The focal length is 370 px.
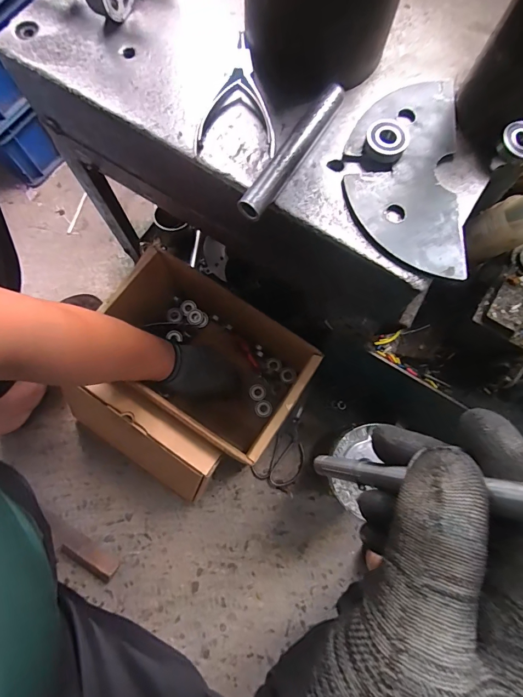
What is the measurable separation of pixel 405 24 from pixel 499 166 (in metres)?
0.175

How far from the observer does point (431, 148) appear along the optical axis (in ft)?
1.076

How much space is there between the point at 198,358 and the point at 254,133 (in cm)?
35.3

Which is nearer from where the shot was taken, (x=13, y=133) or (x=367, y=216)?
(x=367, y=216)

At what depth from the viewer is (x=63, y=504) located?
0.674 meters

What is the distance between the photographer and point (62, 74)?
349mm

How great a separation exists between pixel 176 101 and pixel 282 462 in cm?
57.0

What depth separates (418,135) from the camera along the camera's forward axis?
1.082 ft

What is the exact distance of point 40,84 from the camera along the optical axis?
1.188 ft

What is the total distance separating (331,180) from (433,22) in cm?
21.4

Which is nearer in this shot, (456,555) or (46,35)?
(456,555)

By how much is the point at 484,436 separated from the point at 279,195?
0.821 feet

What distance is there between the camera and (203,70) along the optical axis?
13.49 inches

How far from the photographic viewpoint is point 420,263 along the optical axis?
0.300 metres

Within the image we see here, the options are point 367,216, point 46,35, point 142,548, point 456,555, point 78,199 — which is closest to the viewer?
point 456,555

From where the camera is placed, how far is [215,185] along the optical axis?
335mm

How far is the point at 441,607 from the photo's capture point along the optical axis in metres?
0.103

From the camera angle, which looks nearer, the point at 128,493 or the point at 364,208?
the point at 364,208

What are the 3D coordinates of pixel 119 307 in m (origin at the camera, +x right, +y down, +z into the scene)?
(-0.213, -0.062, 0.561)

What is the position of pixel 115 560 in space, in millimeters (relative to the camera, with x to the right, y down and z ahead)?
(-251, 365, 643)

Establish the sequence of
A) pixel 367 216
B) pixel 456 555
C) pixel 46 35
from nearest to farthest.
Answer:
1. pixel 456 555
2. pixel 367 216
3. pixel 46 35

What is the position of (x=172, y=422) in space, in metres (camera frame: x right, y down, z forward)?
(-0.127, 0.106, 0.534)

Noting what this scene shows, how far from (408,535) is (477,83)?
36.2cm
